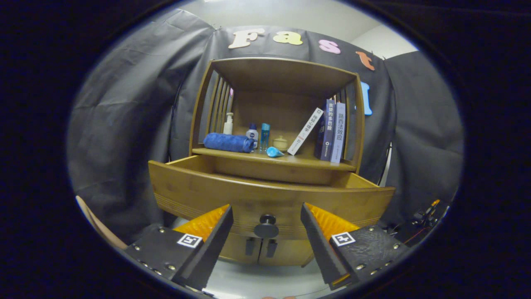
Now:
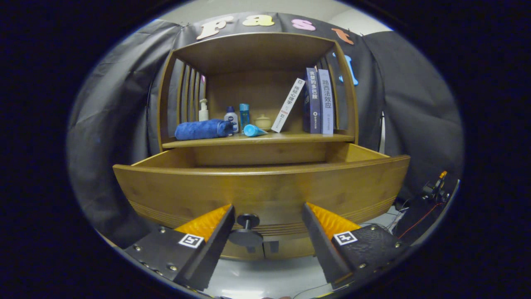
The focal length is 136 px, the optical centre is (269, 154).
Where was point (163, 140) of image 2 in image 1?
[193, 145]
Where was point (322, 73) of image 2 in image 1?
[340, 107]
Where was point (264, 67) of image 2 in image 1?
[289, 91]
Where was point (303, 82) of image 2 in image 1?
[322, 112]
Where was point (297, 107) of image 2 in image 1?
[312, 133]
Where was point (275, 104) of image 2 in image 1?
[293, 127]
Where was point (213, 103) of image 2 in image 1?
[237, 117]
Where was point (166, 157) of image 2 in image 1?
[195, 161]
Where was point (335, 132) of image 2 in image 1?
[341, 161]
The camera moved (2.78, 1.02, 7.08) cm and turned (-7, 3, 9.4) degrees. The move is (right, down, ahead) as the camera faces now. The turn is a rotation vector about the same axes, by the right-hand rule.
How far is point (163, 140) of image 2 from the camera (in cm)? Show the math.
In image 1: (193, 145)
Lens distortion: too large to triangulate
Depth by eye ≈ 29.3 cm
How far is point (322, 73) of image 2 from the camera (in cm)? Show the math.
In image 1: (340, 107)
Lens distortion: too large to triangulate
Depth by eye ≈ 34.4 cm
